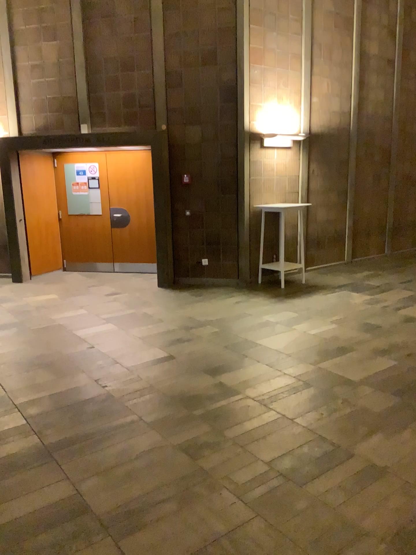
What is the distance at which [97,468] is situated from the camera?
250 centimetres

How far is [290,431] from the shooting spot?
284 cm

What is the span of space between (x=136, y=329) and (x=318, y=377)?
6.77ft

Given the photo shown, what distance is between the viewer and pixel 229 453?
262 cm

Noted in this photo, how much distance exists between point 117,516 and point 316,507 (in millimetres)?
938

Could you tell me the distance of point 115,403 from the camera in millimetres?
3246

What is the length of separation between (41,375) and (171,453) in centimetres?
159

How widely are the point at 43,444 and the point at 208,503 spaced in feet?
3.63

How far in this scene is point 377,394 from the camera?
330 centimetres

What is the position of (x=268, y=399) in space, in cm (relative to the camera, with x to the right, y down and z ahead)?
(44, 91, 328)

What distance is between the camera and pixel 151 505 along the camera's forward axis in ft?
7.28

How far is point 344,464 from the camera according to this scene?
8.19ft

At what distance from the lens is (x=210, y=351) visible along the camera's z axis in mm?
4246

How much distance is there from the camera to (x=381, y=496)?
2.24 meters

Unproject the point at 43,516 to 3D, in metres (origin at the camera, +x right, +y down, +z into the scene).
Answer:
(-0.77, 1.14, 2.16)

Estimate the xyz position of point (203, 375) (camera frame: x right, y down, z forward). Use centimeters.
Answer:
(-3, 84, 373)
